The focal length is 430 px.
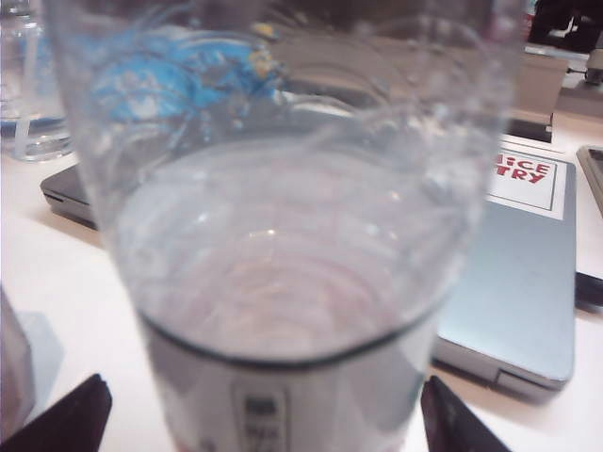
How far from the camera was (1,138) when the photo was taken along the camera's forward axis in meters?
0.34

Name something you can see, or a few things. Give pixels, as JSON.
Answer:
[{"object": "bottle", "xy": [283, 235]}]

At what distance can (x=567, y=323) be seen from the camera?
7.87 inches

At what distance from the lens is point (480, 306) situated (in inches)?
8.16

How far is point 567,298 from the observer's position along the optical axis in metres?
0.21

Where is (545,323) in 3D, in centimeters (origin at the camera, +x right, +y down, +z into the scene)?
(11.0, 4.6, 19.9)

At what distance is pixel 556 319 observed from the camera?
202 millimetres

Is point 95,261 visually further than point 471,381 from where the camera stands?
Yes

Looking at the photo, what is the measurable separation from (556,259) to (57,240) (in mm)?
297

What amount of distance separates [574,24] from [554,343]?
1.42 m

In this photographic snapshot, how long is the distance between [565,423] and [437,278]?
8.2 cm

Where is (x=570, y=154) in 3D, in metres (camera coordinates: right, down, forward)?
(0.243, -0.064, 0.397)

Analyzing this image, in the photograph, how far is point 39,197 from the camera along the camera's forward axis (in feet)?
1.01

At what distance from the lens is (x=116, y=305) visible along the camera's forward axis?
0.751 feet

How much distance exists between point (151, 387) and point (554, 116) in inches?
18.90

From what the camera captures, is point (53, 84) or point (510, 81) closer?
point (53, 84)

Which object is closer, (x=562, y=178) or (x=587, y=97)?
(x=562, y=178)

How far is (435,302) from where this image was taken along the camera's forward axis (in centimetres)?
21.0
